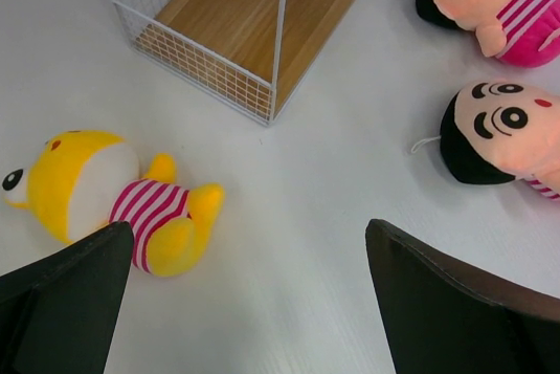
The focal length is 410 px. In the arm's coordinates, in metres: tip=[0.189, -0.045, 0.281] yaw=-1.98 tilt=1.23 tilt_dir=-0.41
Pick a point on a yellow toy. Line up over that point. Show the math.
Yellow toy: at (104, 194)
Going straight down, the gripper lands at: (251, 293)
Error right in the image ≈ -0.130 m
Error up in the image ≈ 0.078 m
Image right, in the arm's axes = (cos(yaw), sin(yaw)) = (cos(-1.98), sin(-1.98)) = (-0.398, -0.917)
Image up, in the arm's axes = (-sin(yaw), cos(yaw)) = (0.917, -0.398)
Move = error right × image right + error up × image up = -0.130 × (-0.398, -0.917) + 0.078 × (0.917, -0.398) = (0.123, 0.088) m
New position = tip + move = (0.189, -0.045) + (0.123, 0.088) = (0.312, 0.043) m
Length of the move = √(0.123² + 0.088²) = 0.151 m
Lined up before moving (within 0.02 m)? 0.151 ≥ 0.02, so no
